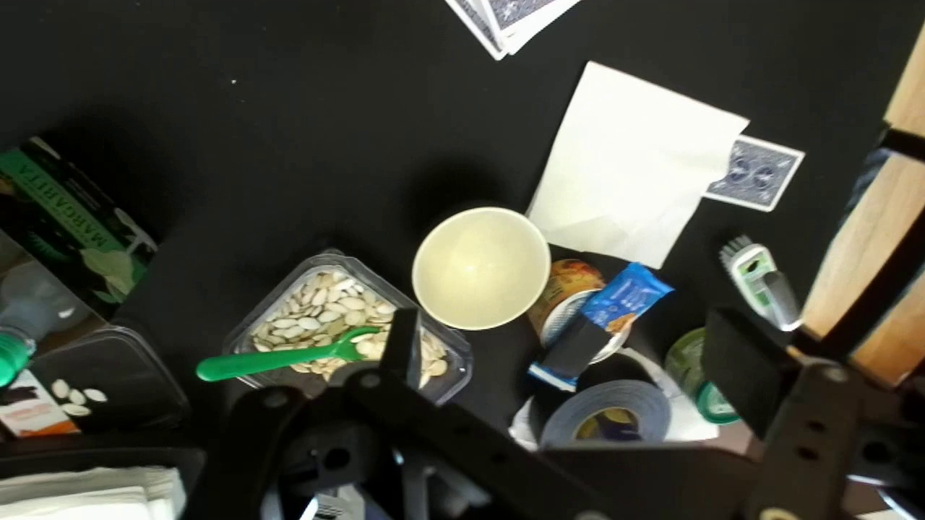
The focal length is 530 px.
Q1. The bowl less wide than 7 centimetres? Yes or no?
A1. No

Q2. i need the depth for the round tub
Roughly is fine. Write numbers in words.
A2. Forty-eight centimetres

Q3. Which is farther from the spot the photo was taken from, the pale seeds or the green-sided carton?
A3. The pale seeds

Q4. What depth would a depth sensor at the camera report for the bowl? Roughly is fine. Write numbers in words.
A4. Forty-six centimetres

